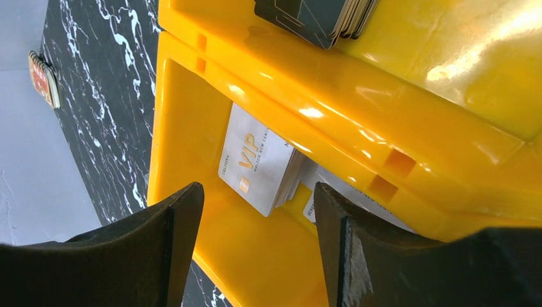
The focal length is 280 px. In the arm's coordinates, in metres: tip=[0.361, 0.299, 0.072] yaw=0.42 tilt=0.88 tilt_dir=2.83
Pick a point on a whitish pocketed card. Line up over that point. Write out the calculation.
Whitish pocketed card: pixel (256, 153)
Where the gripper would land: (289, 173)
Error right in the image ≈ -0.023 m
Error up in the image ≈ 0.009 m
Image right, in the arm's axes = (cos(yaw), sin(yaw)) = (cos(0.42), sin(0.42)) = (0.913, 0.408)
Image up, in the arm's axes = (-sin(yaw), cos(yaw)) = (-0.408, 0.913)
Move = error right × image right + error up × image up = -0.023 × (0.913, 0.408) + 0.009 × (-0.408, 0.913) = (-0.025, -0.001) m
New position = tip + move = (0.361, 0.299) + (-0.025, -0.001) = (0.336, 0.298) m
Length of the move = √((-0.025)² + (-0.001)²) = 0.025 m
Lined up before the move (within 0.02 m)? 0.025 ≥ 0.02, so no
